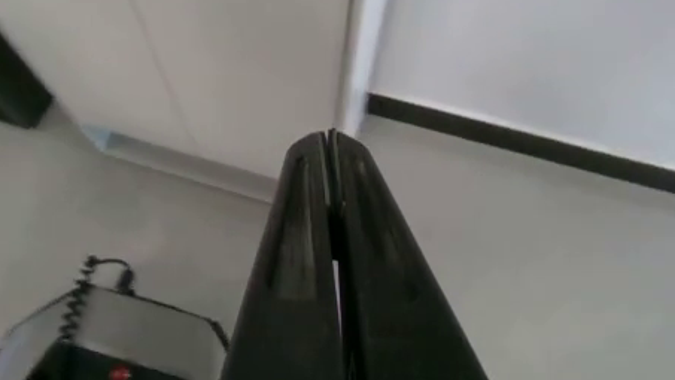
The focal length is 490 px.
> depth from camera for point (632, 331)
113.7 cm, roughly.
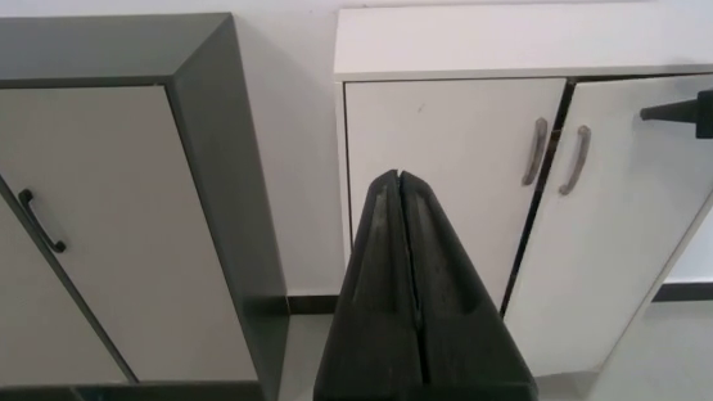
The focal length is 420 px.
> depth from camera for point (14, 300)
73.9 cm, roughly.
